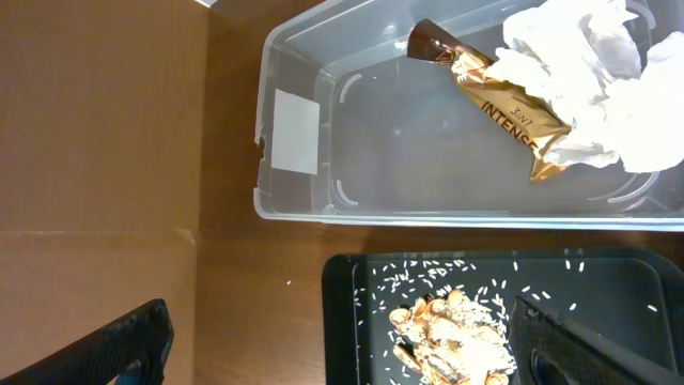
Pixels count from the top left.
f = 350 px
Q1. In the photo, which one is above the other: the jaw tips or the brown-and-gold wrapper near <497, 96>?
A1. the brown-and-gold wrapper near <497, 96>

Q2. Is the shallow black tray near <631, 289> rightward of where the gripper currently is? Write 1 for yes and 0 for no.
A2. 1

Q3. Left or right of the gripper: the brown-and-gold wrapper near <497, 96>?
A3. right

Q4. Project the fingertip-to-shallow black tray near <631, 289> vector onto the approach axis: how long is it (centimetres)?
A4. 10.9 centimetres

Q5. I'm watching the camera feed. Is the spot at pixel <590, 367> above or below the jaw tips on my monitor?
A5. below

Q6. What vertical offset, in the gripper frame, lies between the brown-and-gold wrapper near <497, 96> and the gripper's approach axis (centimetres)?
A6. up by 2.2 centimetres

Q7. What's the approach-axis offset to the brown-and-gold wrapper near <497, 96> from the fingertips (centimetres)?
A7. 20.3 centimetres

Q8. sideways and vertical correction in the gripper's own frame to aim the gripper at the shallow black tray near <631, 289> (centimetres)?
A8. right by 19.4 centimetres, down by 8.7 centimetres

